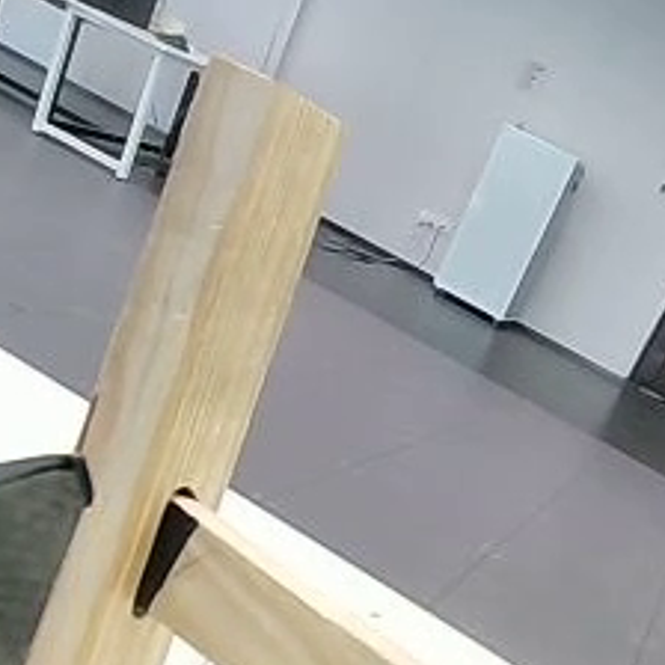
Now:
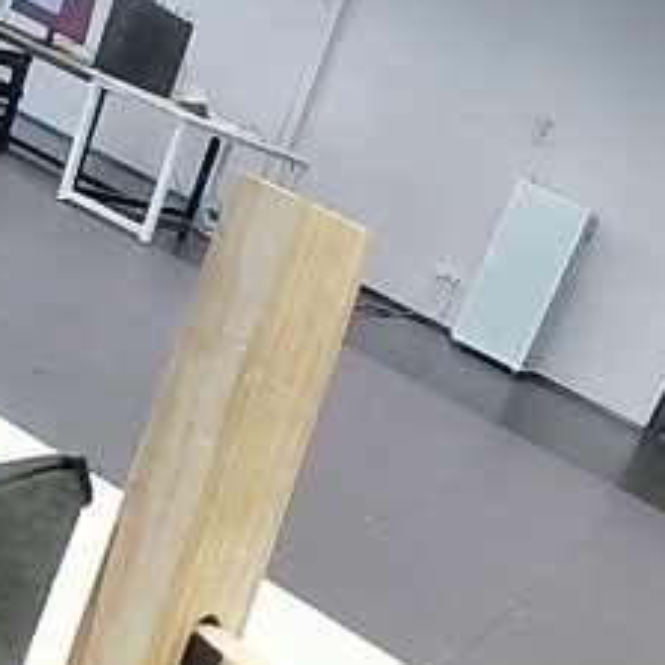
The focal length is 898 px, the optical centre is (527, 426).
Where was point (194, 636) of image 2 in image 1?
[171, 505]
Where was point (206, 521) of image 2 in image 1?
[182, 392]
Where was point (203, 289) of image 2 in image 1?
[179, 169]
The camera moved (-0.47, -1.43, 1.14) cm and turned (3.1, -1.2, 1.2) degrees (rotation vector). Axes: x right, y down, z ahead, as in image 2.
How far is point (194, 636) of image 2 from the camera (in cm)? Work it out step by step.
In image 1: (171, 505)
Lens distortion: small
With the camera's turn undone = (171, 505) rotated by (-3.1, 1.2, -1.2) degrees = (193, 561)
Disparity in y = 561 - 636 = -75 px
Pixels from centre = 561 - 426 = 135 px
Depth = (focal length · move down - pixels from centre · move ahead) / disparity = (898 · (-1.43) - 135 · 1.14) / (-75) = (-1284.14 - 153.9) / (-75) = -1438.04 / (-75) = 19.2 cm
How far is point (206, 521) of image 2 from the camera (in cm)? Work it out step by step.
In image 1: (182, 392)
Lens distortion: small
With the camera's turn undone = (182, 392) rotated by (-3.1, 1.2, -1.2) degrees = (203, 448)
Disparity in y = 448 - 521 = -73 px
Pixels from centre = 448 - 426 = 22 px
Depth = (focal length · move down - pixels from centre · move ahead) / disparity = (898 · (-1.43) - 22 · 1.14) / (-73) = (-1284.14 - 25.08) / (-73) = -1309.22 / (-73) = 17.9 cm
